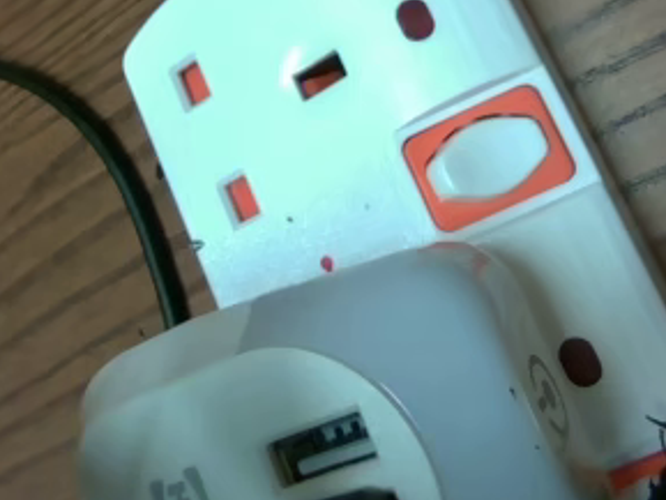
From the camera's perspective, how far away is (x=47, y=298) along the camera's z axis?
0.598 ft

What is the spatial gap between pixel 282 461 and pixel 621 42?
86 millimetres

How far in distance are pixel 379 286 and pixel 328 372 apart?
0.44 inches

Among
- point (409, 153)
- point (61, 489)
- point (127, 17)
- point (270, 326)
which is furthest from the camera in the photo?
point (61, 489)

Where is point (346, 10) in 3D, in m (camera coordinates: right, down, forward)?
(0.002, -0.038, 0.115)

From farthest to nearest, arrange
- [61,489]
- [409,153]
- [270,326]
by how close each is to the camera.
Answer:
1. [61,489]
2. [409,153]
3. [270,326]

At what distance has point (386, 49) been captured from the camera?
114 millimetres

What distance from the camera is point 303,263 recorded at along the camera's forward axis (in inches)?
4.78

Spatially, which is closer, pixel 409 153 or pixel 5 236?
pixel 409 153

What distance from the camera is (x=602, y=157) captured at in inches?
4.94

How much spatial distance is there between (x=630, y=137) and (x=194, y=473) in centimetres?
8.6

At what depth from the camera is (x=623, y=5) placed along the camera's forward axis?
122 mm

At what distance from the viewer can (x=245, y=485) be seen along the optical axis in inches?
3.55

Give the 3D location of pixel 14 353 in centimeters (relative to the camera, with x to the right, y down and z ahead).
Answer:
(-8.1, 2.6, 18.9)

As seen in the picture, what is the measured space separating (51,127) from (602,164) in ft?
0.415

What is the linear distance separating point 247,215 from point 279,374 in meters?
0.045

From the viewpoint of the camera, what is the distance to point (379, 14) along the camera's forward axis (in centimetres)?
11.4

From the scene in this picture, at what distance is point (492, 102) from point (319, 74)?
1.08 inches

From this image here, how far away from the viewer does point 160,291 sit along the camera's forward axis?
6.46 inches

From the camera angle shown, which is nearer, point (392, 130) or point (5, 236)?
point (392, 130)

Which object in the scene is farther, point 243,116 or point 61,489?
point 61,489

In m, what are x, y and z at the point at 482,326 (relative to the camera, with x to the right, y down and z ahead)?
(0.016, 0.008, 0.083)

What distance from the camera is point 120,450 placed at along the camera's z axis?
9.8 cm
